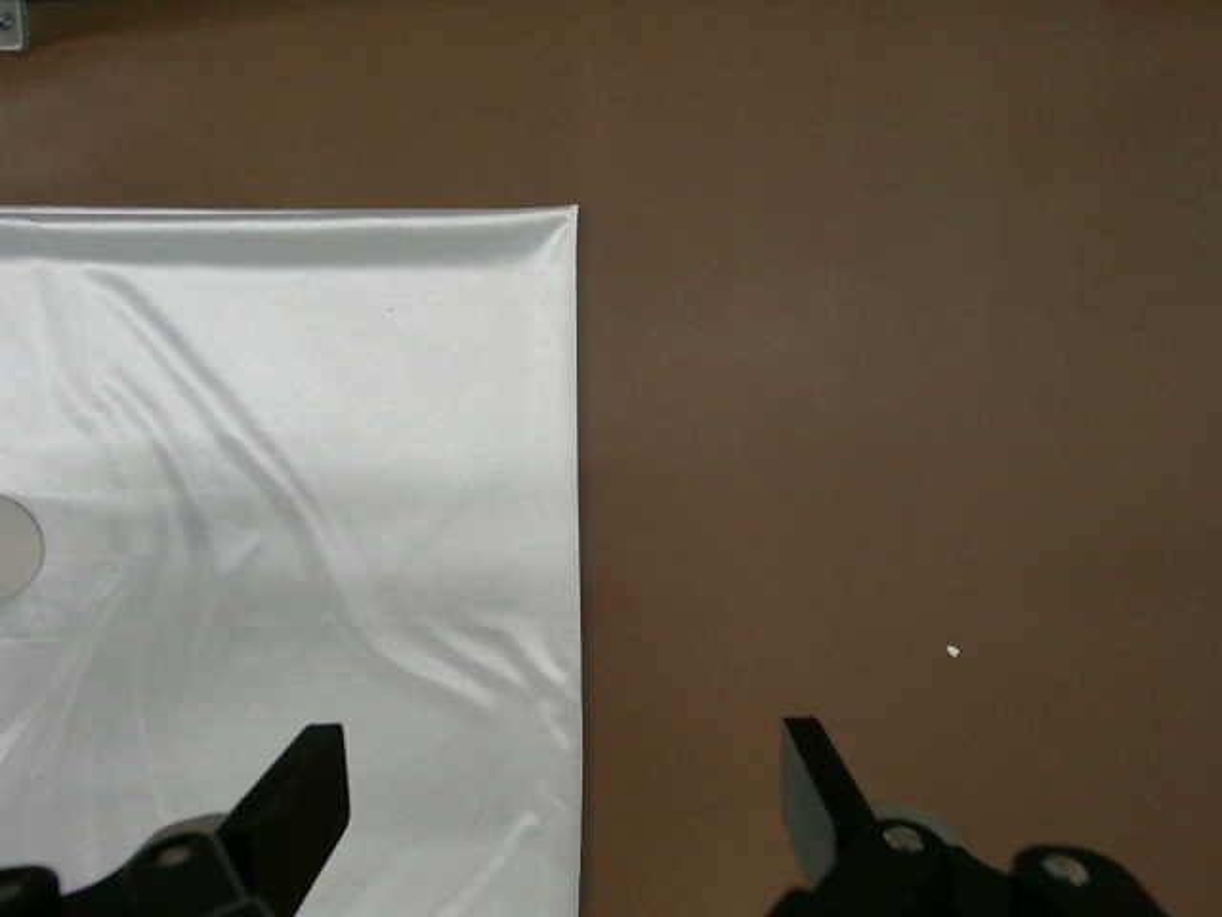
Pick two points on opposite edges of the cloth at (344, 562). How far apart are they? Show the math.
True size ≈ 43.8 cm
Edge pixels: (44, 562), (577, 562)
Size in the image = 577 - 44 = 533 px
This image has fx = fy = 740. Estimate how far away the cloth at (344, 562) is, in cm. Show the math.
Distance = focal length · true size / size in the image = 740 · 43.8 / 533 = 60.8 cm
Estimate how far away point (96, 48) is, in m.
0.575
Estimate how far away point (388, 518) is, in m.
0.594
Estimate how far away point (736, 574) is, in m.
0.596
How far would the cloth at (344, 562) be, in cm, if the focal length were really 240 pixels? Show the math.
Distance = focal length · true size / size in the image = 240 · 43.8 / 533 = 19.7 cm
